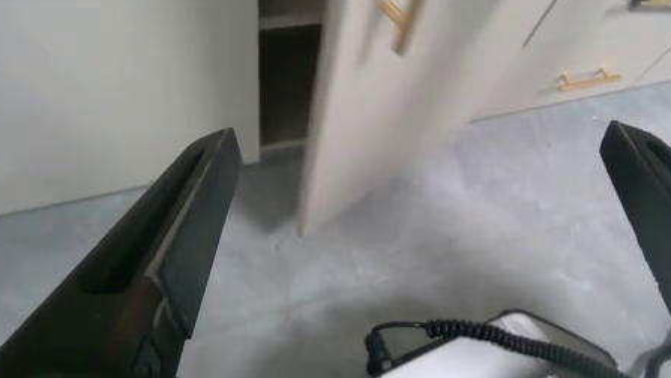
<question>If you measured from the camera, would the point at (506, 251) or the point at (575, 41) be closer?</question>
<answer>point at (575, 41)</answer>
<question>Does the point at (104, 197) fall at a range of less than 100 centimeters from the camera?</question>
<answer>yes</answer>
<question>Depth reading at the point at (364, 330) in cm?</question>
<answer>81.4</answer>
